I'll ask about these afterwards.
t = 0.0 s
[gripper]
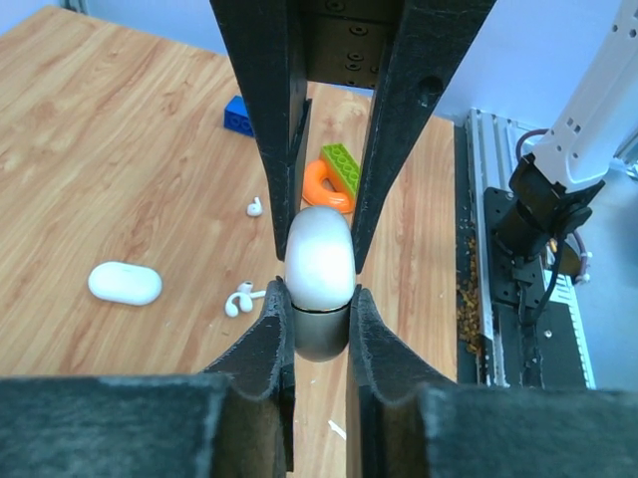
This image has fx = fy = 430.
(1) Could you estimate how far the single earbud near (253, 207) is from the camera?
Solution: About 52.3 centimeters.
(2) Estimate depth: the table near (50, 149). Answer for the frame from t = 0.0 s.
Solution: About 53.0 centimeters.
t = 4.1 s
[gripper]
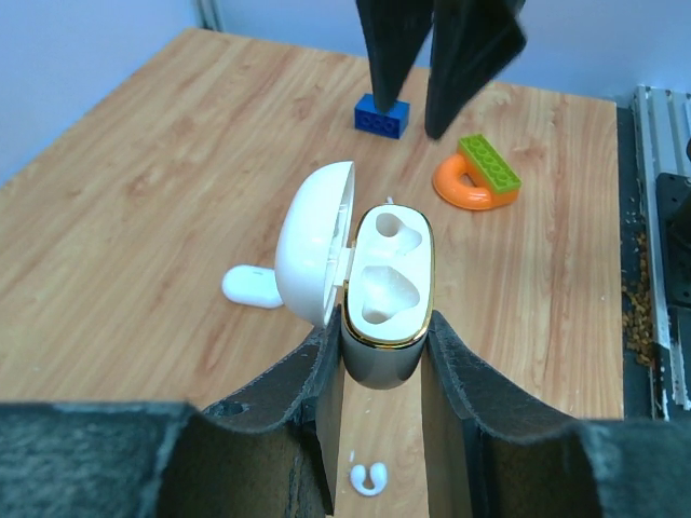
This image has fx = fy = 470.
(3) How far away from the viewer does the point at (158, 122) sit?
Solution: About 65.3 centimeters.
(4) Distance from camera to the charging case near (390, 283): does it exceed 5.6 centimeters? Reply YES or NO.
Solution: YES.
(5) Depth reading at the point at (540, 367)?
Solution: About 40.5 centimeters.
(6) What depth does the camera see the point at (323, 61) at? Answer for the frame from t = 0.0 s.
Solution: About 16.4 centimeters.
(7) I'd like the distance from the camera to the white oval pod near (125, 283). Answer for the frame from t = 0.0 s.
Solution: About 41.5 centimeters.
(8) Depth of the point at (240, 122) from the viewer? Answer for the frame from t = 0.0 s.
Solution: About 60.1 centimeters.
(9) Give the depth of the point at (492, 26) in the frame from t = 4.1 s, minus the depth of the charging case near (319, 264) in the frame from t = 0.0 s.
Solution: 12.8 centimeters.
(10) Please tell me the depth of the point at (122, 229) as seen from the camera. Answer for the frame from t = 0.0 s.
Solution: About 48.0 centimeters.
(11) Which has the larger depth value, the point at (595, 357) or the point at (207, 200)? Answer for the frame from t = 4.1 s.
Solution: The point at (207, 200).
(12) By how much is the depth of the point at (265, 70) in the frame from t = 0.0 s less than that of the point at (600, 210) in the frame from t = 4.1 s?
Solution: 39.6 centimeters.
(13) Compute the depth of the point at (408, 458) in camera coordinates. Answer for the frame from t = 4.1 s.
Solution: About 36.6 centimeters.
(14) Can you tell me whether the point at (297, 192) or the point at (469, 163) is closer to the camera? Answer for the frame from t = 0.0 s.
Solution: The point at (297, 192).
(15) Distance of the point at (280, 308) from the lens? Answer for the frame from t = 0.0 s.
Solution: About 12.0 centimeters.
